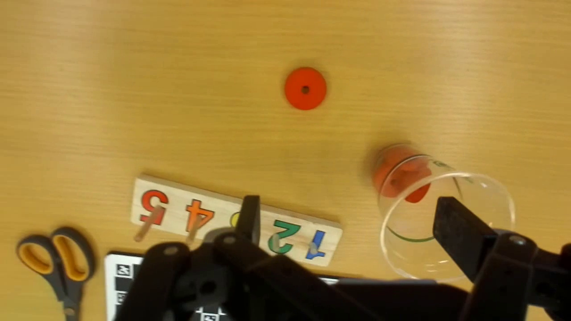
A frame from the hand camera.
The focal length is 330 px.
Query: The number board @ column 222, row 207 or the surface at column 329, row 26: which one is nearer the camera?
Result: The surface at column 329, row 26.
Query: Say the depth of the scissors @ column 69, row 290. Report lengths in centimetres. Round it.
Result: 37 centimetres.
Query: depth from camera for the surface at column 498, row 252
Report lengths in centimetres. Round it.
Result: 11 centimetres.
